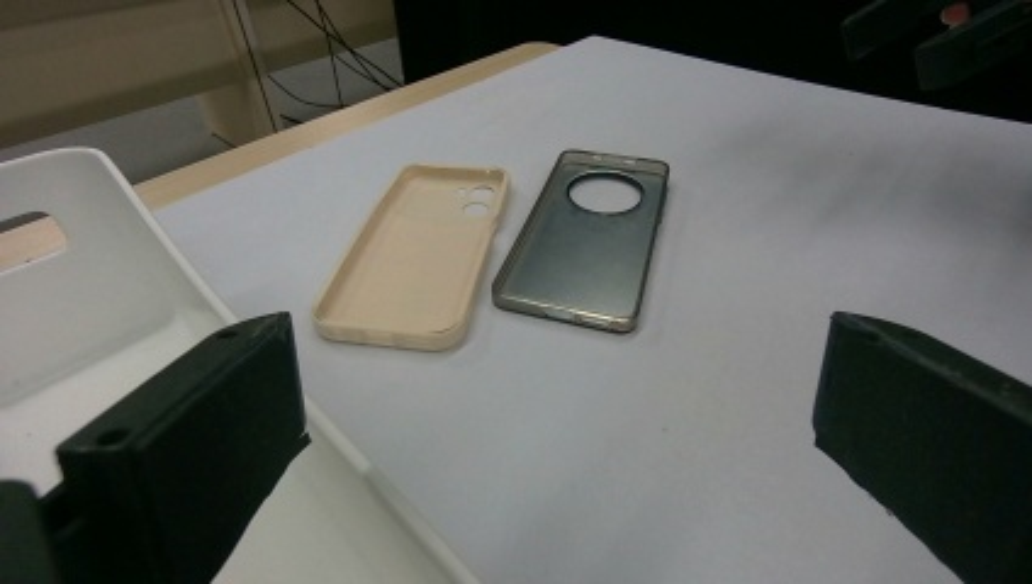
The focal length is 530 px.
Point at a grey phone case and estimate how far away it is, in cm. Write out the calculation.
Location: (570, 276)
Endpoints: (527, 224), (651, 250)
Size in pixels = √((651 − 527)² + (250 − 224)²) = 127 px
True size ≈ 8.0 cm
Distance from the camera = focal length × true size / size in pixels = 530 × 8.0 / 127 = 33.4 cm
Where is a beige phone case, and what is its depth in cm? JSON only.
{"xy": [395, 298], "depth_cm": 29.2}
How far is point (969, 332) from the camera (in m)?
0.270
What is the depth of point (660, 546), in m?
0.190
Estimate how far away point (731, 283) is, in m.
0.300
